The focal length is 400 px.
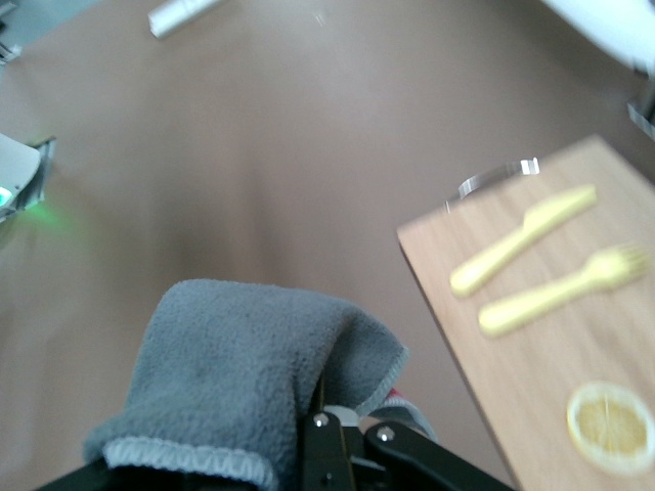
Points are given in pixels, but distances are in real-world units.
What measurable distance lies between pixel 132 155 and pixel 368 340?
0.705 meters

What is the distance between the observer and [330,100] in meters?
0.606

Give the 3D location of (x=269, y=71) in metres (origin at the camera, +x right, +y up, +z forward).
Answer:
(-0.106, 0.310, 0.693)

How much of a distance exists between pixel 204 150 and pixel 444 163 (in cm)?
38.8

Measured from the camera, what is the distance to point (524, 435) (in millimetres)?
327

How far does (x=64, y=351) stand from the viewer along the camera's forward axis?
54.7 centimetres

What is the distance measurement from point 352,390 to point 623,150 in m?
0.436

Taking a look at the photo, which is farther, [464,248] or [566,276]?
[464,248]

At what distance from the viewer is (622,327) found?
0.340 m

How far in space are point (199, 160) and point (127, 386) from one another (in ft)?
1.156

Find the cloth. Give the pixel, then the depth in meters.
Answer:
[246,378], 0.106 meters

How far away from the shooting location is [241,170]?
597 millimetres

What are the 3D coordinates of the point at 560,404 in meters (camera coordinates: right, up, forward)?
(0.193, -0.132, 0.328)

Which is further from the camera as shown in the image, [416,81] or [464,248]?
[416,81]

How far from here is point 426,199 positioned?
47.0 cm

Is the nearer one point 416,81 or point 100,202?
point 416,81

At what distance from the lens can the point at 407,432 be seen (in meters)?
0.111

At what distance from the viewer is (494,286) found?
391 mm
